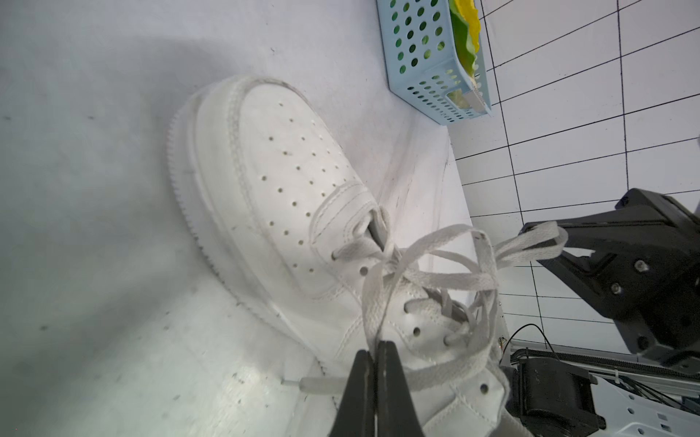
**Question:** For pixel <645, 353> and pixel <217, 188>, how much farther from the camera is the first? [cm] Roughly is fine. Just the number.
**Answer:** 6

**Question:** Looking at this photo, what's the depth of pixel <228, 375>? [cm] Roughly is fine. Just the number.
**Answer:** 12

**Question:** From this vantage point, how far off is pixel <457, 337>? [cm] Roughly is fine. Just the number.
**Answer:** 11

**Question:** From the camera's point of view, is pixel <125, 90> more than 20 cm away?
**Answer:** No.

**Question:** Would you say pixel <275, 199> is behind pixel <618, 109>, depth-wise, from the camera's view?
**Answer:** No.

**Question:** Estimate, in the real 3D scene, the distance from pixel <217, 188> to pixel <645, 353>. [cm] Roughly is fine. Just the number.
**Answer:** 25

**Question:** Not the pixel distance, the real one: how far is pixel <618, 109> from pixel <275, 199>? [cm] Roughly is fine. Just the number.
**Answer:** 56

